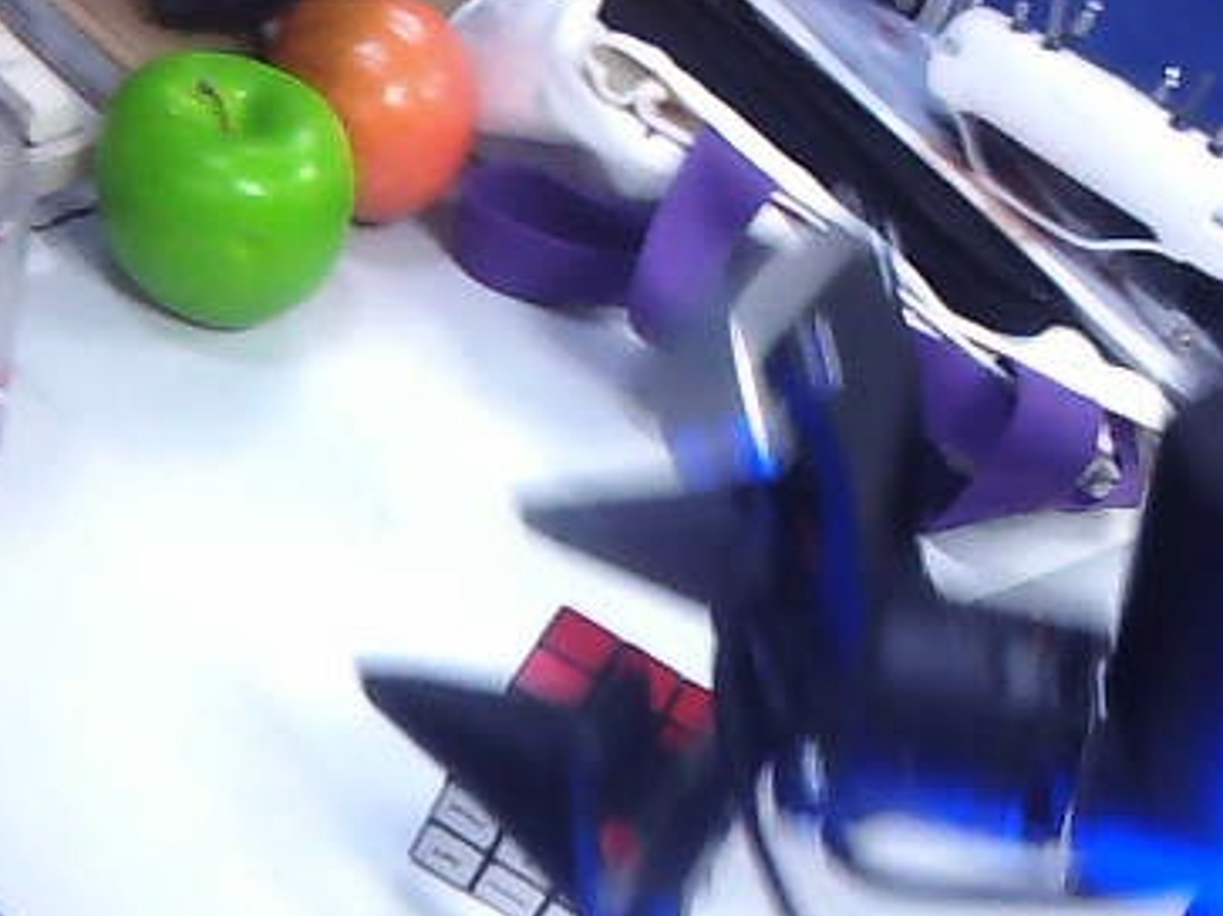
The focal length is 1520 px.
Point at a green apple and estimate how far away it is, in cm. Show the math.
Pixel: (220, 156)
Endpoints: (227, 55), (227, 324)
Size in pixels = 324 - 55 = 269 px
True size ~ 8.1 cm
Depth = focal length * true size / size in pixels = 1520 * 8.1 / 269 = 45.8 cm
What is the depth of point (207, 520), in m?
0.454
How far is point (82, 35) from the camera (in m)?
0.535
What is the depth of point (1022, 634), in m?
0.322
